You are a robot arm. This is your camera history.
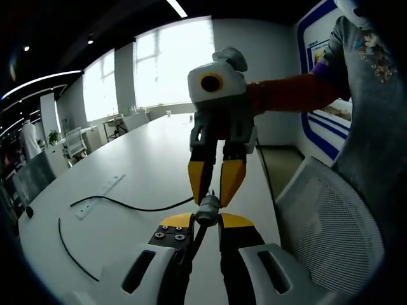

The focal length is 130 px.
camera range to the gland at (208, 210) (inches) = 4
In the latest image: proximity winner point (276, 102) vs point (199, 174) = point (199, 174)
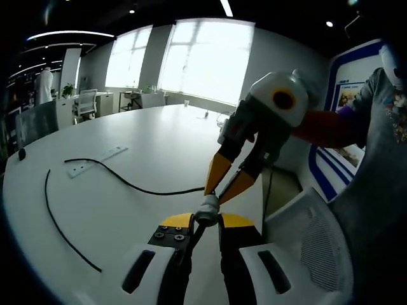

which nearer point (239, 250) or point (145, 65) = point (239, 250)
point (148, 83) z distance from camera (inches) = 113
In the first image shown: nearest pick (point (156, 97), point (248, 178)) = point (248, 178)
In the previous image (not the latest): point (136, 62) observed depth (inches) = 92
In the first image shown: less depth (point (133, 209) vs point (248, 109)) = point (248, 109)
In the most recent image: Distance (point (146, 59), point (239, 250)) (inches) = 156
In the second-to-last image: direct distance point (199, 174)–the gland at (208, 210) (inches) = 2
